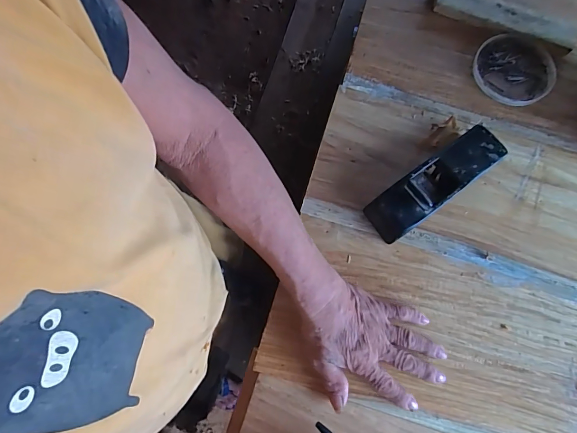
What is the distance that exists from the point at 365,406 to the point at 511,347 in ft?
0.668

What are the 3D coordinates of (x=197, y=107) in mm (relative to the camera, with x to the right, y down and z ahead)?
(-80, -95, 318)

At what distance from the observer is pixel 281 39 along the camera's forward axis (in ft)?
5.231

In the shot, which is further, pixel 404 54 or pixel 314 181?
pixel 404 54

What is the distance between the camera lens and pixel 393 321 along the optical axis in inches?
18.14

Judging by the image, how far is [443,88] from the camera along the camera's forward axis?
1.866 ft

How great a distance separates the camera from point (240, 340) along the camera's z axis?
4.037ft

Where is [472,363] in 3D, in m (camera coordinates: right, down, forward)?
(0.233, 0.187, 0.462)

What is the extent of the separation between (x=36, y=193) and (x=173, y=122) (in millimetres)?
143

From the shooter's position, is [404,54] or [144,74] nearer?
[144,74]

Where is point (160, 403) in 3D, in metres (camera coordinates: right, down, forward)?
(-0.095, 0.138, 0.269)

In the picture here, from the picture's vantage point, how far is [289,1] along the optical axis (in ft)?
5.376

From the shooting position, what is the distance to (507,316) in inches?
18.85

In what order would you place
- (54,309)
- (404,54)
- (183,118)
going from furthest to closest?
1. (404,54)
2. (183,118)
3. (54,309)

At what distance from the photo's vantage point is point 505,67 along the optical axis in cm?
57.7

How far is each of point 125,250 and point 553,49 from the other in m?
0.697

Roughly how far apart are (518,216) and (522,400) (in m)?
0.240

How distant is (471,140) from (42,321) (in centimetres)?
52.3

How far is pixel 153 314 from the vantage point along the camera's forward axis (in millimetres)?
256

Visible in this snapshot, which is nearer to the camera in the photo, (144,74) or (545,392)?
(144,74)

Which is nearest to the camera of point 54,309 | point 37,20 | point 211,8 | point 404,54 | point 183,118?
point 37,20

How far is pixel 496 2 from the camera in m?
0.596

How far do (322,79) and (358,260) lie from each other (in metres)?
1.242
